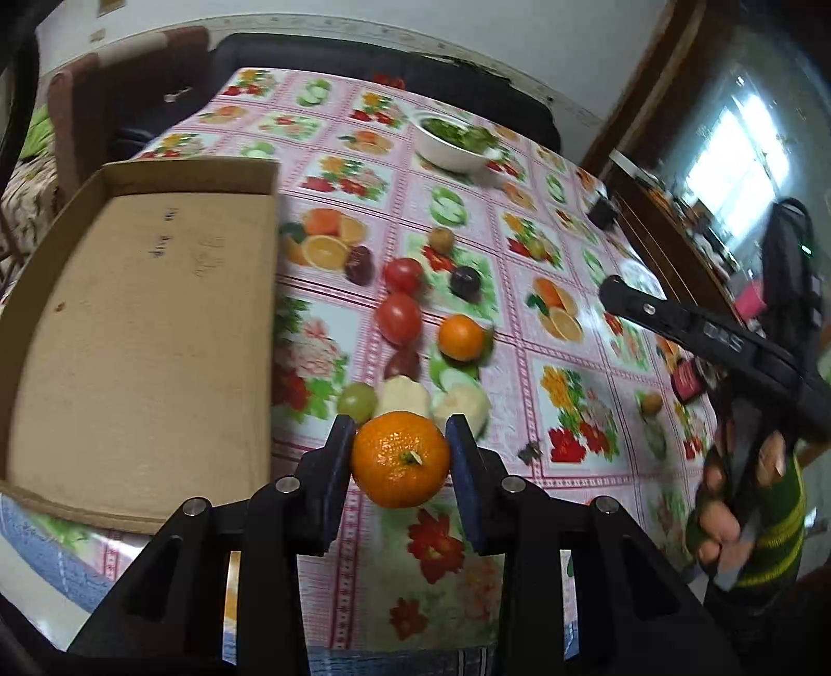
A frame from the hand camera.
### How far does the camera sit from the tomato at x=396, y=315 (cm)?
The estimated depth of the tomato at x=396, y=315 from the camera is 20.7 cm.

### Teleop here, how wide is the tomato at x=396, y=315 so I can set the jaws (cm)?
From the image, the width of the tomato at x=396, y=315 is estimated at 3.2 cm.

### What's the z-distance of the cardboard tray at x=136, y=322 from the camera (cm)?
The range from the camera to the cardboard tray at x=136, y=322 is 15.7 cm.

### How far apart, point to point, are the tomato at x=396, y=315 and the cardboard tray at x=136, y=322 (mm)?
The tomato at x=396, y=315 and the cardboard tray at x=136, y=322 are 177 mm apart.

